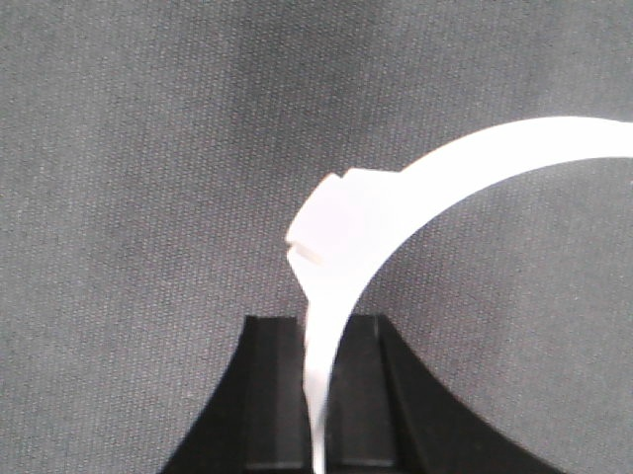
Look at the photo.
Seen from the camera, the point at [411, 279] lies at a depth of 21.0 cm.
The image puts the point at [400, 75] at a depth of 20.0 cm.
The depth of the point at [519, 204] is 20.6 cm.
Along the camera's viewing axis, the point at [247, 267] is 21.0 cm out.
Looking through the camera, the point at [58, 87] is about 20.3 cm away.
